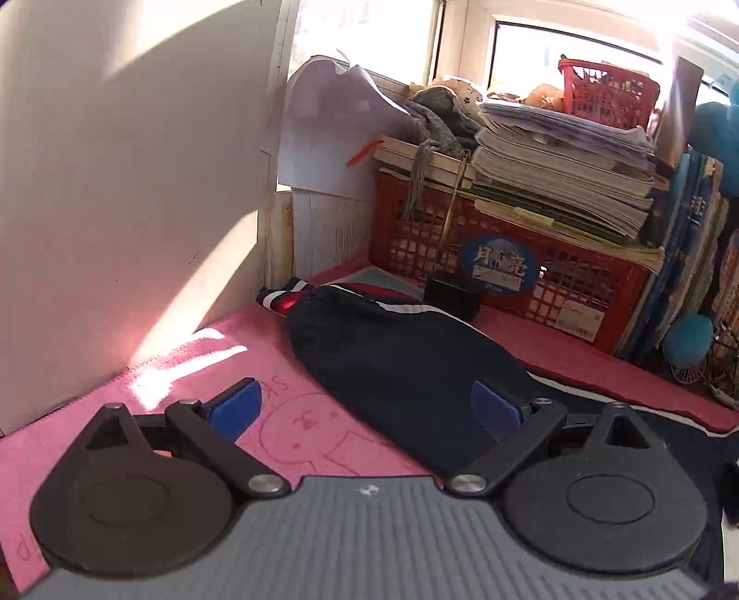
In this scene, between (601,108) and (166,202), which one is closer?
(166,202)

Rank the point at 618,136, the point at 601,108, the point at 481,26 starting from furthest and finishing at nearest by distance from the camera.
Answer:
1. the point at 481,26
2. the point at 601,108
3. the point at 618,136

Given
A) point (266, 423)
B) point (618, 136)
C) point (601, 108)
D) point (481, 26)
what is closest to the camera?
point (266, 423)

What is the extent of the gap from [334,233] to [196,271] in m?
0.199

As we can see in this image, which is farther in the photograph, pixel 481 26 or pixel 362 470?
pixel 481 26

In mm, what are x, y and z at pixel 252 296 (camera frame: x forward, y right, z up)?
(344, -121, 1)

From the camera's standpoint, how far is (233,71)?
23.0 cm

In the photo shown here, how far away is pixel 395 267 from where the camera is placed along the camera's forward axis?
50.0 centimetres

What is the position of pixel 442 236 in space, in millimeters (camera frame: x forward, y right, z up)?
(443, 97, 80)

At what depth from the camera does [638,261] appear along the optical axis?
0.857 feet

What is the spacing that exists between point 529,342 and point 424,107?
357 mm

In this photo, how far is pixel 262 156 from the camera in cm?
29.8

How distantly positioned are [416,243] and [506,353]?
0.228m

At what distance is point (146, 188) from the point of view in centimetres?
20.7

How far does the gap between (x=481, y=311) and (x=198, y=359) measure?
33.0cm

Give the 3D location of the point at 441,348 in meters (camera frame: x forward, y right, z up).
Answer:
(0.284, 0.061, -0.043)

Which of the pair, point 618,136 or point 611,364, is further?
point 611,364

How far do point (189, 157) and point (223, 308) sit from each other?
5.75 inches

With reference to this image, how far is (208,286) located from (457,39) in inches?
25.93

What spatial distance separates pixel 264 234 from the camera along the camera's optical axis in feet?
1.098

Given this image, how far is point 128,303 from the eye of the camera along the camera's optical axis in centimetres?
21.8

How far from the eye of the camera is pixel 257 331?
30.9 centimetres

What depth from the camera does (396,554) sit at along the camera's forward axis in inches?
1.61
